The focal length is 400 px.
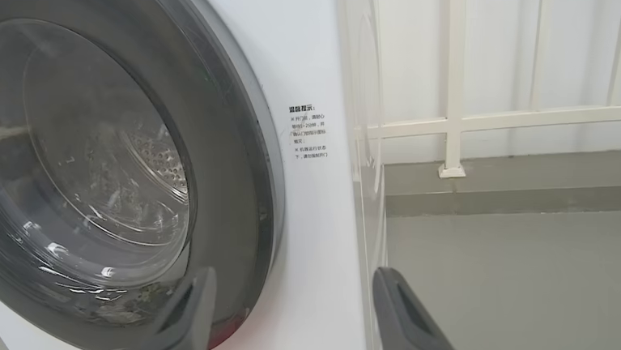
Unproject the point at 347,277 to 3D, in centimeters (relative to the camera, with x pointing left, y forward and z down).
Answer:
(-3.5, 37.3, 9.8)

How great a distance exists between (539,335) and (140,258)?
0.647 meters

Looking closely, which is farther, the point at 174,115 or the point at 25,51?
the point at 25,51

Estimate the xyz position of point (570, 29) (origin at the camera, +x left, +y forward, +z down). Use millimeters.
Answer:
(-610, 1002, -340)

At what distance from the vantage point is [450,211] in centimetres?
108.6

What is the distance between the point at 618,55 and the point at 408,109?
48.5 centimetres

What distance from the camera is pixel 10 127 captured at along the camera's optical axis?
42.7cm

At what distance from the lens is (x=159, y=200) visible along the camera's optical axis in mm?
431

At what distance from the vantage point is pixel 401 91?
1.104 metres

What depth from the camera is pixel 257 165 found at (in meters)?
0.303

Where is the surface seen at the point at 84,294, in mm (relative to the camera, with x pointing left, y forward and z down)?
(269, 439, 142)

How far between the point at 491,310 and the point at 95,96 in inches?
28.67

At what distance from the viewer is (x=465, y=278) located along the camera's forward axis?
0.840 meters

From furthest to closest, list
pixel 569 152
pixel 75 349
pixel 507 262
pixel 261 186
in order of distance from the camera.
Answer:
1. pixel 569 152
2. pixel 507 262
3. pixel 75 349
4. pixel 261 186

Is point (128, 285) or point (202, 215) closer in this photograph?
point (202, 215)

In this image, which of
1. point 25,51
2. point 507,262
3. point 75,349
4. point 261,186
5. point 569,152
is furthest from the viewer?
point 569,152

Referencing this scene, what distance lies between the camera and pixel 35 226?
1.489 ft

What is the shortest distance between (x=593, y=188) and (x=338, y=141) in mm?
969

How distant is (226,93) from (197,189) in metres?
0.093

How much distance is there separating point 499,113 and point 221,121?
3.206 ft

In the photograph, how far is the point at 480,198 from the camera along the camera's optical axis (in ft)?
3.470

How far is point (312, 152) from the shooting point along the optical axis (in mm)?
335

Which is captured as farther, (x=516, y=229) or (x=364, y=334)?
(x=516, y=229)
